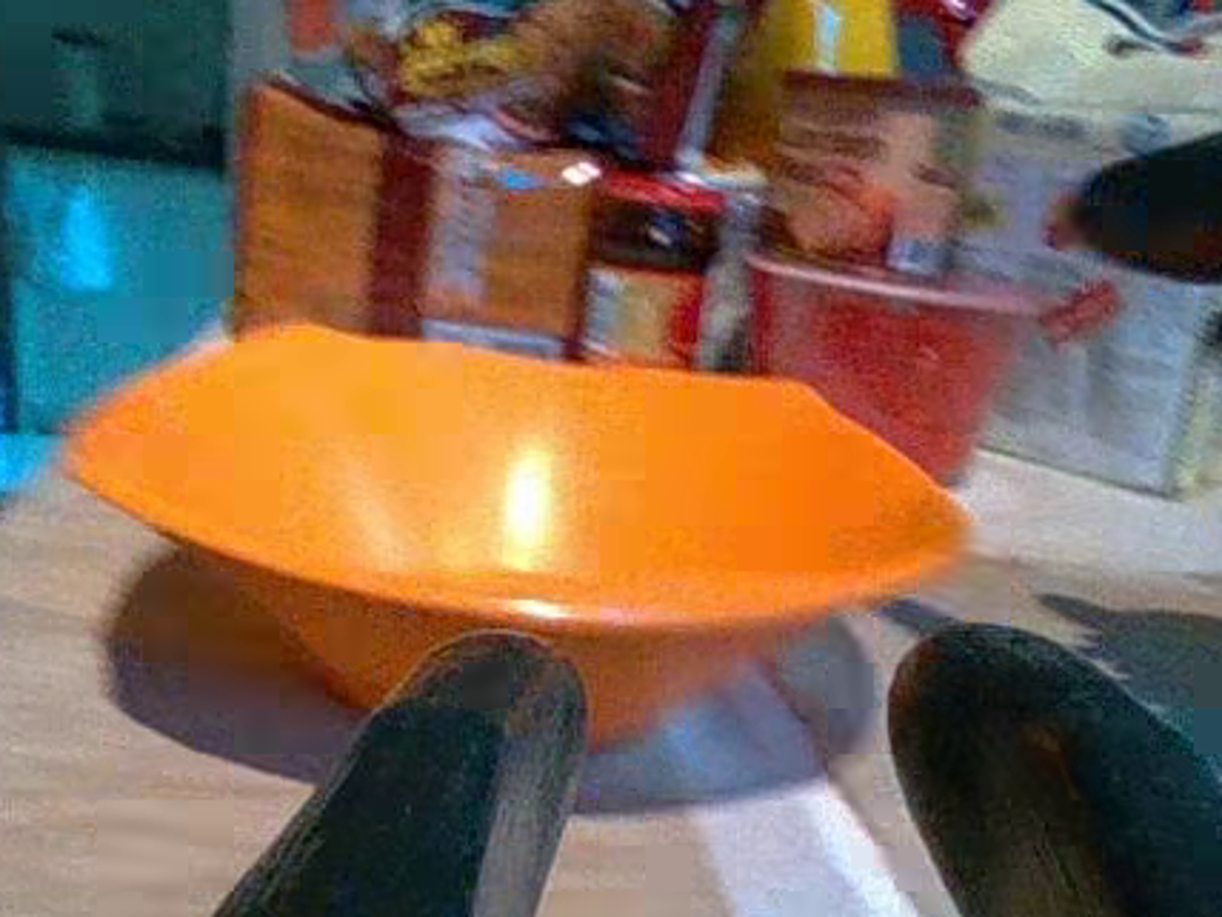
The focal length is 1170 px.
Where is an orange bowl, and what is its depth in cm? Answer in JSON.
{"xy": [406, 498], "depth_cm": 28.7}
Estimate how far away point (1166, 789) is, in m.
0.07
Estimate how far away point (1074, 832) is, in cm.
7.1
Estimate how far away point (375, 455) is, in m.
0.29
